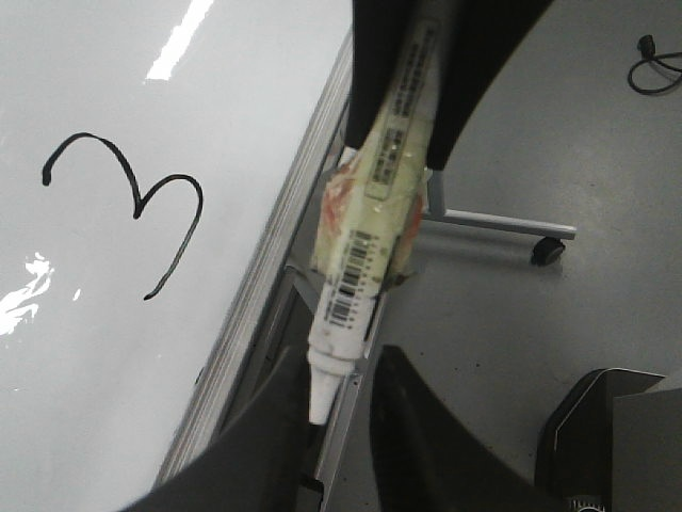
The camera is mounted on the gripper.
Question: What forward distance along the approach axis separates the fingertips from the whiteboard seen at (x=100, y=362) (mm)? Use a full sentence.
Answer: Along the gripper's pointing direction, the whiteboard seen at (x=100, y=362) lies ahead of the fingertips by 117 mm.

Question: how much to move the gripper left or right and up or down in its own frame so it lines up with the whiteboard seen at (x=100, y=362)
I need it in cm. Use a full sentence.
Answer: In the gripper's own frame, pointing the fingers straight at the whiteboard seen at (x=100, y=362) calls for a shift of 11.2 cm to the left and 7.2 cm down.

